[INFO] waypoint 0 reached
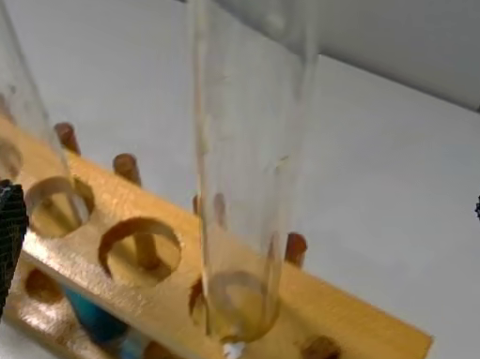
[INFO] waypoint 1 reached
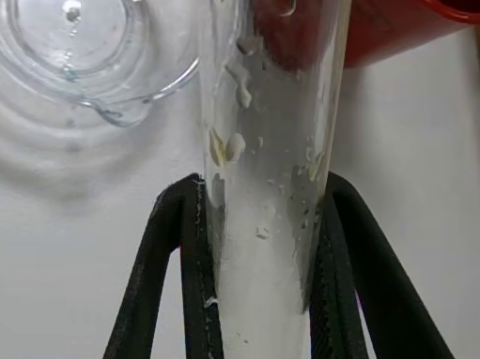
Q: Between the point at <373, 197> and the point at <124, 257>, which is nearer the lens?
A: The point at <124, 257>
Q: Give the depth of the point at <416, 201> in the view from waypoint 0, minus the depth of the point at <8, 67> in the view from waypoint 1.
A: 0.075 m
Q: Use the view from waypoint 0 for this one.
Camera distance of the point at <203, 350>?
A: 0.147 m
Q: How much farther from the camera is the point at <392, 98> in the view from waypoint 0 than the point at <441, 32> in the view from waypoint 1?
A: 0.118 m
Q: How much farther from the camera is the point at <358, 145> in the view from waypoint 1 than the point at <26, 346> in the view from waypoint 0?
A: 0.053 m
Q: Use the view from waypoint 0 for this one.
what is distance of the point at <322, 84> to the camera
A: 0.341 m
